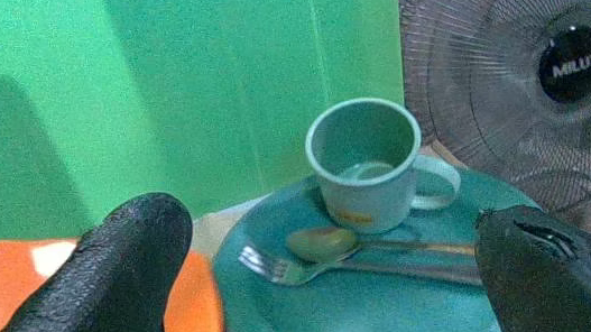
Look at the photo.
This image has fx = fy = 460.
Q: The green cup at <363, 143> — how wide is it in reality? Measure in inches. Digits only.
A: 2.9
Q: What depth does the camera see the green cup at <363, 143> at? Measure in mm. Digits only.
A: 359
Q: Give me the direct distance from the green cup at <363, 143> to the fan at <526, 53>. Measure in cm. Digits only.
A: 33.6
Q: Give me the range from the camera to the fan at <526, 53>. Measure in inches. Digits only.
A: 22.1
